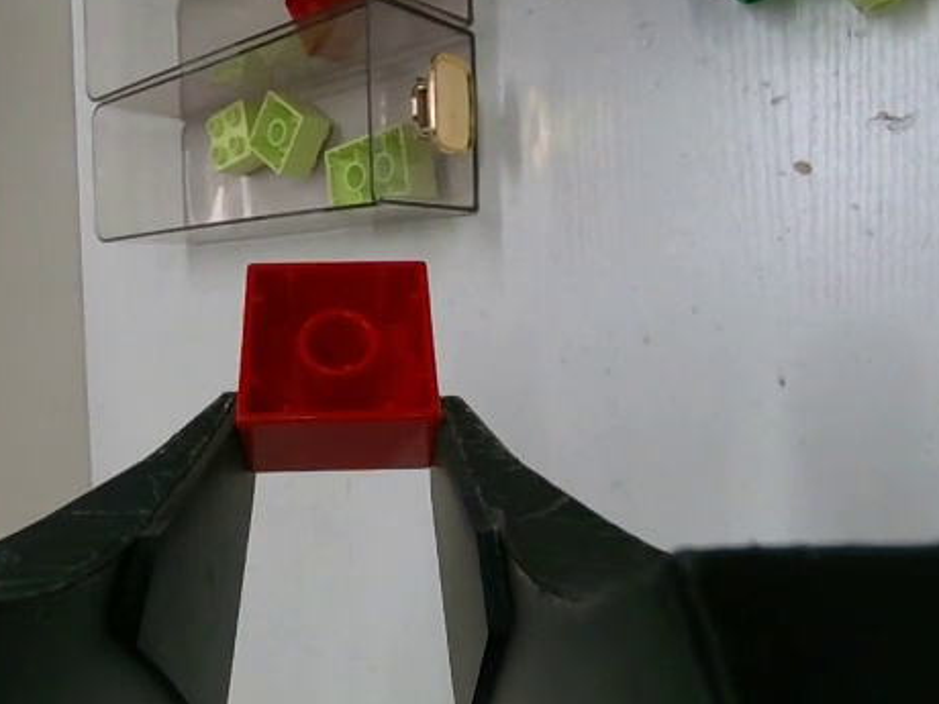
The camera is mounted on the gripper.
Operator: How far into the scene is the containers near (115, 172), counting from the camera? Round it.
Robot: Somewhere near 46 centimetres.
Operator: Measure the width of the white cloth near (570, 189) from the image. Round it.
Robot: I can't find the white cloth in this picture.
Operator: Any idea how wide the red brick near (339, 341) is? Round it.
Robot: Approximately 3 centimetres.
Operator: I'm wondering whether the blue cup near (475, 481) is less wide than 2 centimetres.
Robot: I can't answer that: there isn't a blue cup in the photo.
